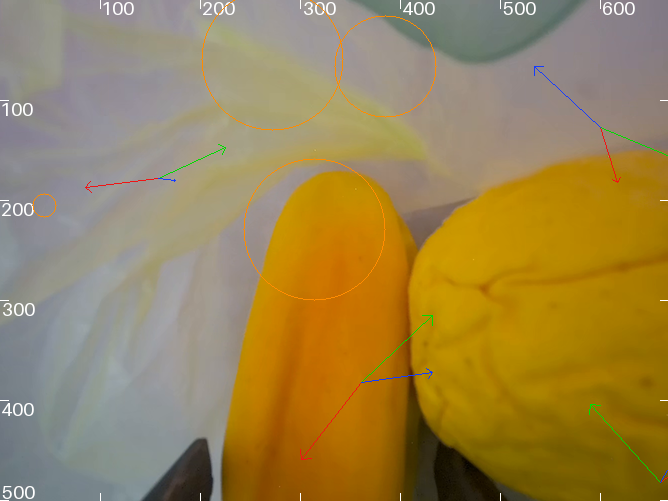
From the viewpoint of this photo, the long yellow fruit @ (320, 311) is 9.6 centimeters away.
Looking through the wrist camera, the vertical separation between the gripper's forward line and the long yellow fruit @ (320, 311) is 3.3 centimeters up.
